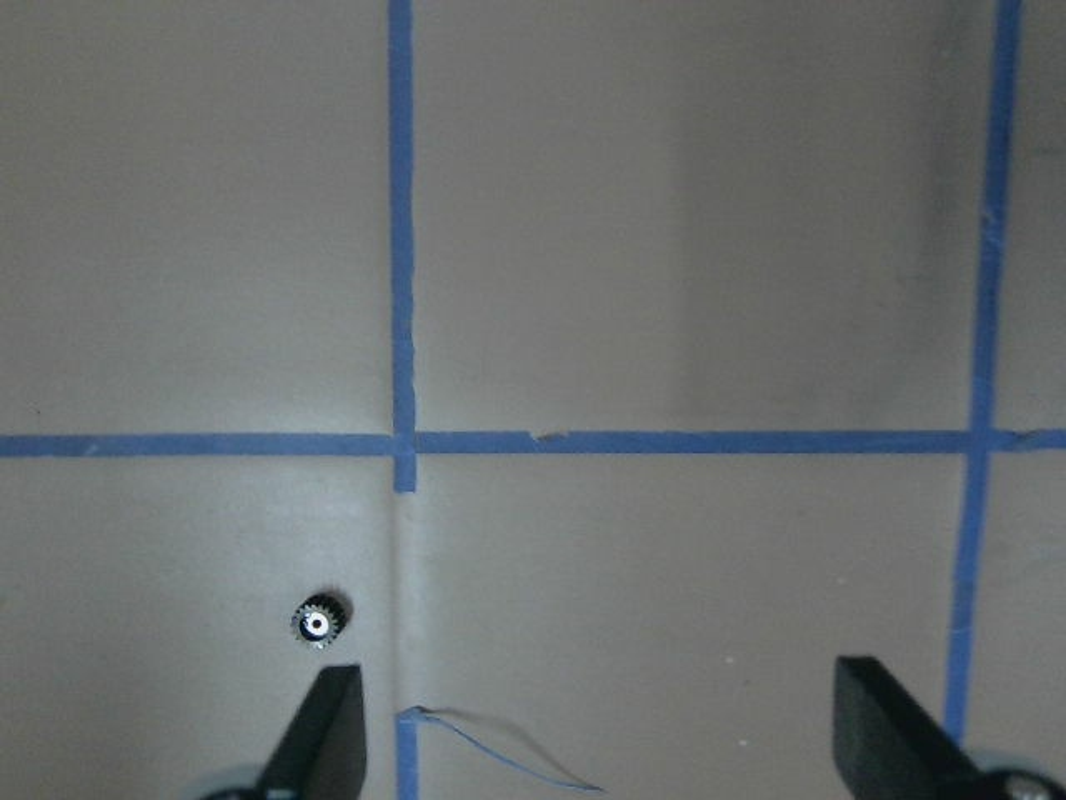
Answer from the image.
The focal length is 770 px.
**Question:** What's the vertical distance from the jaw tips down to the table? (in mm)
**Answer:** 180

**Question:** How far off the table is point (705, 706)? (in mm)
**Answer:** 0

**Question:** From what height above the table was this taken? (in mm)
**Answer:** 332

